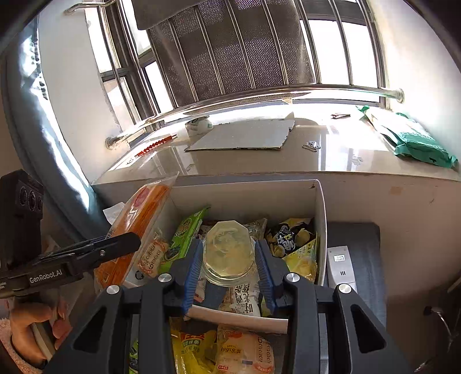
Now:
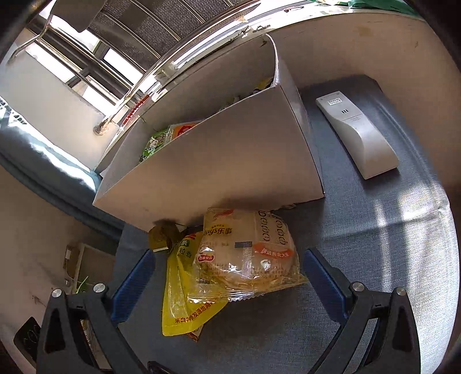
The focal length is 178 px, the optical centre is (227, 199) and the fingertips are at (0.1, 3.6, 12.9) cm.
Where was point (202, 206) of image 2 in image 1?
[215, 321]
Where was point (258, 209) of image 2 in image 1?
[258, 336]
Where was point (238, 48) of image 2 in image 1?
[292, 181]
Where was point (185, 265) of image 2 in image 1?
[197, 359]
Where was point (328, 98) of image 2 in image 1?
[336, 252]
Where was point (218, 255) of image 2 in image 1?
[231, 367]
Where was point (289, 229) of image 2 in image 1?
[273, 351]
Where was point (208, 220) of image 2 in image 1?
[222, 336]
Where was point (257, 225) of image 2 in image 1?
[256, 349]
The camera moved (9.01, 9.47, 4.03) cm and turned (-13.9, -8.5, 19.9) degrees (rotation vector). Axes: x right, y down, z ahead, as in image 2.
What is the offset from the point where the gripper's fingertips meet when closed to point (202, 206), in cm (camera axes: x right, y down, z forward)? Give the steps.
In image 1: (215, 321)
Lens distortion: too large to triangulate
Depth ≈ 17.9 cm
Right of the camera = (x - centre x) × depth / focal length = (202 - 227) × 17.9 / 178 = -2.5 cm
Down from the camera = (y - centre y) × depth / focal length = (206 - 199) × 17.9 / 178 = 0.7 cm
Offset = (right, down, depth) - fingertips = (-2.5, 0.7, 17.9) - (0.1, 3.6, 12.9) = (-2.6, -2.9, 5.0) cm
Would the fingertips close on that exact spot? no
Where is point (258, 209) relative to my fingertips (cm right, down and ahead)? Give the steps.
In image 1: (258, 336)
Lens distortion: too large to triangulate
Depth ≈ 17.8 cm
Right of the camera = (x - centre x) × depth / focal length = (258 - 227) × 17.8 / 178 = 3.1 cm
Down from the camera = (y - centre y) × depth / focal length = (209 - 199) × 17.8 / 178 = 1.0 cm
Offset = (right, down, depth) - fingertips = (3.1, 1.0, 17.8) - (0.1, 3.6, 12.9) = (3.0, -2.6, 4.9) cm
Would the fingertips close on that exact spot? no
